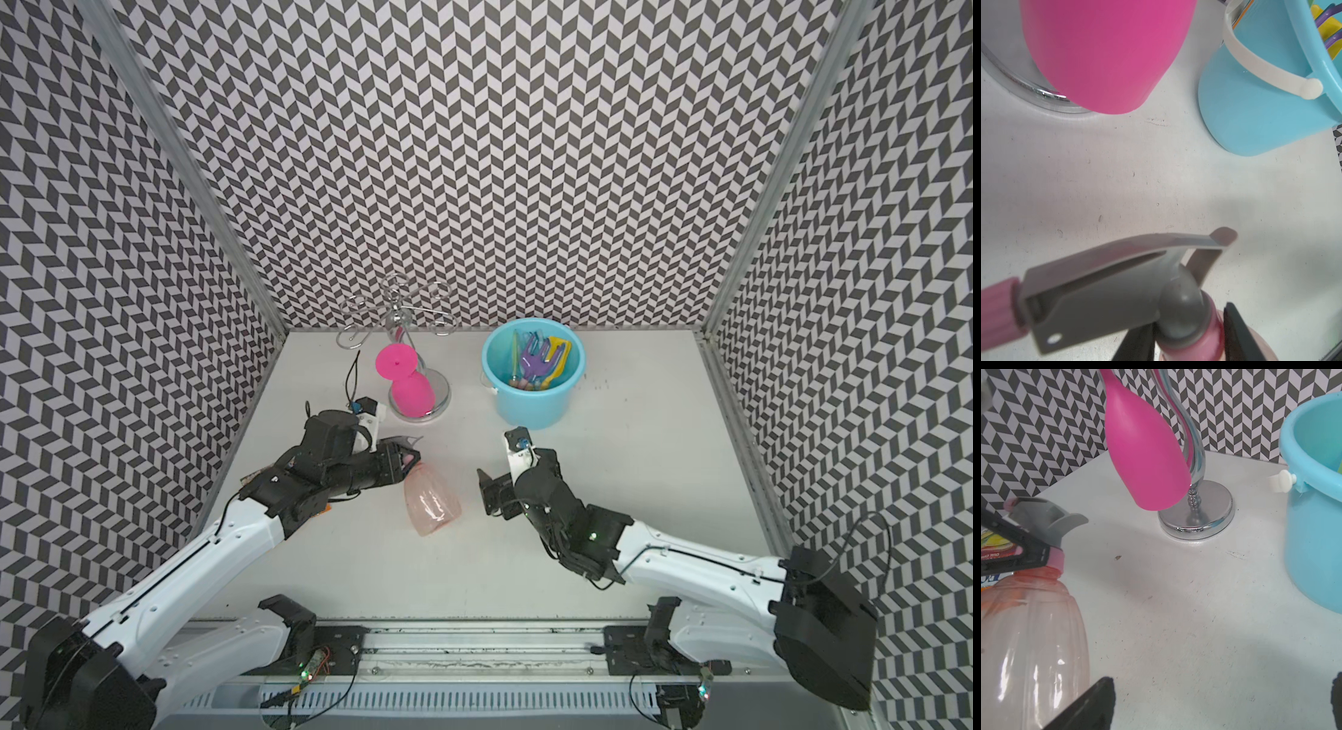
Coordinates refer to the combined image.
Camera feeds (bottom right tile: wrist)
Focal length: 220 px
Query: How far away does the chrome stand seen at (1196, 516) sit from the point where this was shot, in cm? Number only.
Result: 39
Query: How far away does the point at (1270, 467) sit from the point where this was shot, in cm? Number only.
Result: 47
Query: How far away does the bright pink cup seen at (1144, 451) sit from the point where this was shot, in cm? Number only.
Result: 24
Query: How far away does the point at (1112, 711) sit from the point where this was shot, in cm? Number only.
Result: 10
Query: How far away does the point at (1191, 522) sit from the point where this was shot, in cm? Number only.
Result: 38
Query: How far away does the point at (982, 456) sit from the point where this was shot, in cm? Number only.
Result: 54
